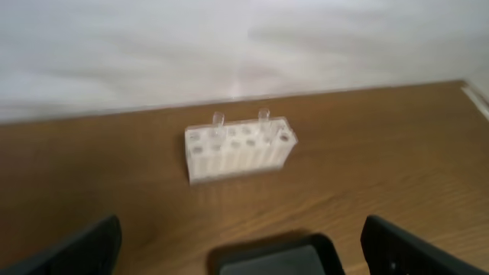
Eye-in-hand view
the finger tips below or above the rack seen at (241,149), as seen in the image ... below
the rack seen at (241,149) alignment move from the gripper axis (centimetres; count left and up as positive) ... 2, -12
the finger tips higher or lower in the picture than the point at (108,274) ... higher
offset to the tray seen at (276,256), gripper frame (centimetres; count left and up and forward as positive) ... -5, -27, 20
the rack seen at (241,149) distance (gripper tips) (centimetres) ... 31
